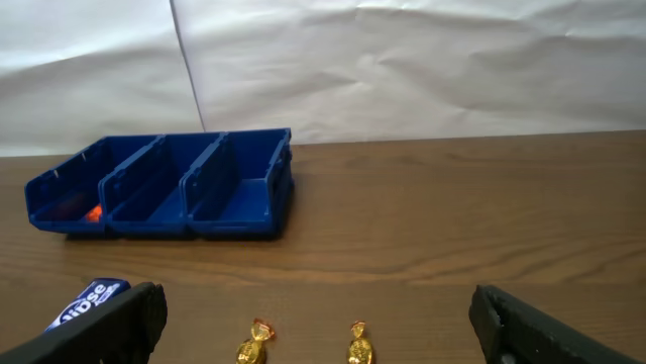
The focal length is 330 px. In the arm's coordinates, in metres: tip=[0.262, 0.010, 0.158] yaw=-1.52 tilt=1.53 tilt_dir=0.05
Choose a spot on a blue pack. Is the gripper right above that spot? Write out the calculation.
Blue pack: pixel (86, 299)
Going straight down, the gripper lands: below the picture
Offset right in the picture: about -0.229 m
Offset up in the picture: about 0.130 m
Picture right, in the arm's axes = (cos(yaw), sin(yaw)) = (cos(-1.52), sin(-1.52)) = (0.051, -0.999)
Picture up, in the arm's axes = (-sin(yaw), cos(yaw)) = (0.999, 0.051)
Move = offset right * picture right + offset up * picture up = -0.229 * (0.051, -0.999) + 0.130 * (0.999, 0.051) = (0.118, 0.235) m
Goal = tip + move = (0.262, 0.010) + (0.118, 0.235) = (0.380, 0.245) m
Length of the move = sqrt(0.118^2 + 0.235^2) = 0.263 m
Lined up (within 0.02 m)? 0.263 >= 0.02, so no
